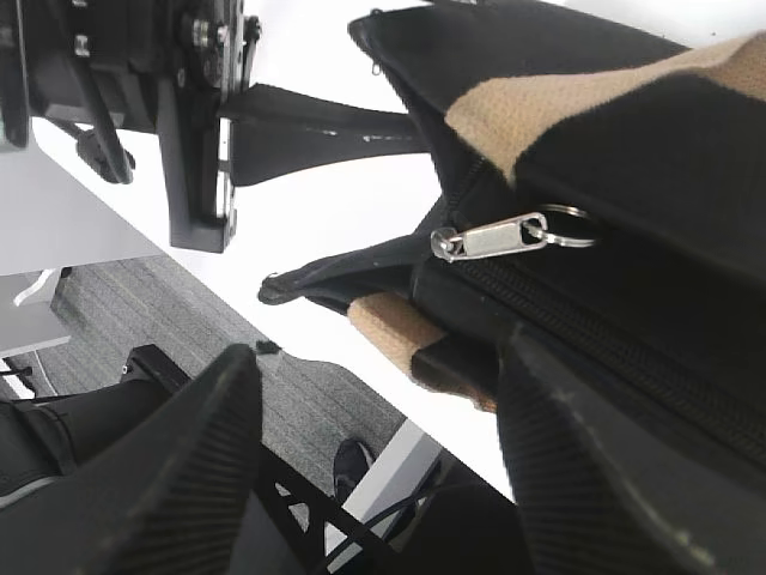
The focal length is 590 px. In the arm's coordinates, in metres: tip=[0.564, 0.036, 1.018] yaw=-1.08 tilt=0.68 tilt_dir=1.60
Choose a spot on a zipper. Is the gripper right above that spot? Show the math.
Zipper: at (576, 327)
Going straight down, the gripper lands at: (490, 332)
Offset right in the image: about 0.022 m
Offset up in the image: about 0.004 m
Image right, in the arm's axes = (cos(yaw), sin(yaw)) = (cos(-1.08), sin(-1.08)) = (0.471, -0.882)
Image up, in the arm's axes = (-sin(yaw), cos(yaw)) = (0.882, 0.471)
Move = offset right * image right + offset up * image up = 0.022 * (0.471, -0.882) + 0.004 * (0.882, 0.471) = (0.014, -0.018) m
Goal = tip + move = (0.564, 0.036) + (0.014, -0.018) = (0.578, 0.018) m
Distance to move = sqrt(0.014^2 + (-0.018)^2) = 0.023 m
Lined up (within 0.02 m)? 0.023 >= 0.02, so no
